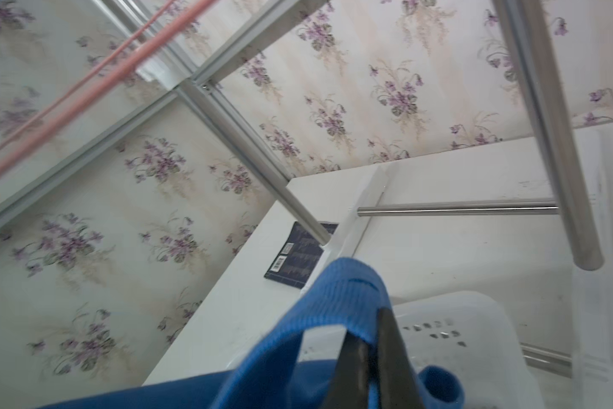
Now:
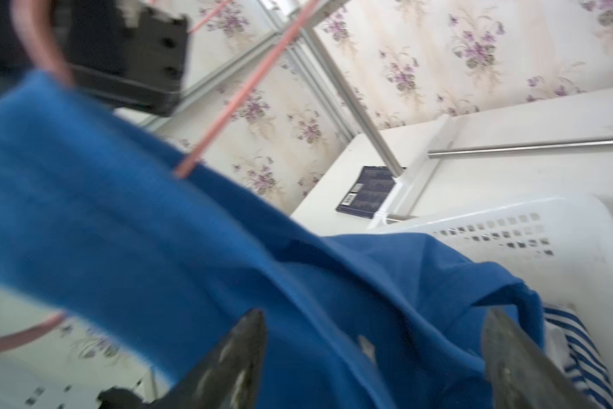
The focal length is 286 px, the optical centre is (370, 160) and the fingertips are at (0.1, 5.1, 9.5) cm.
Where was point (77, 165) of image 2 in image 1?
out of view
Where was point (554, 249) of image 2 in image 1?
[470, 351]
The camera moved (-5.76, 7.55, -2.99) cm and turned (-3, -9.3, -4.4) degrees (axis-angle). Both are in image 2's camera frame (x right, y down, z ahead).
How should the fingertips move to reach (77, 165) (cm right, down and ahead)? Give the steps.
In image 1: out of view, so can't triangulate
Estimated depth: about 7.6 cm
Right of the camera = (x - centre x) * depth / focal length = (77 - 370) * 7.6 / 286 = -7.8 cm
Down from the camera = (y - centre y) * depth / focal length = (165 - 160) * 7.6 / 286 = 0.1 cm
Offset = (right, down, depth) - fingertips = (-7.8, 0.1, 7.6) - (0.1, 5.1, 9.5) = (-7.9, -5.0, -1.9) cm
Between the fingers? no
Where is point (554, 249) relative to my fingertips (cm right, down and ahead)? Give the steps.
In image 1: (470, 351)
Lens distortion: small
Without the rotation = (470, 351) rotated by (3, 9.3, 4.4) degrees = (506, 351)
Disparity in y = 351 - 249 = 102 px
Pixels from centre = 351 - 160 = 191 px
Depth = (focal length * move down - pixels from centre * move ahead) / disparity = (286 * 7.55 - 191 * (-2.99)) / 102 = (2159.3 - (-571.09)) / 102 = 2730.39 / 102 = 26.8 cm
Right of the camera: about 17.2 cm
Down from the camera: about 7.8 cm
Offset = (right, down, depth) - fingertips = (17.2, 7.8, 26.8) - (0.1, 5.1, 9.5) = (17.1, 2.7, 17.3) cm
Between the fingers? no
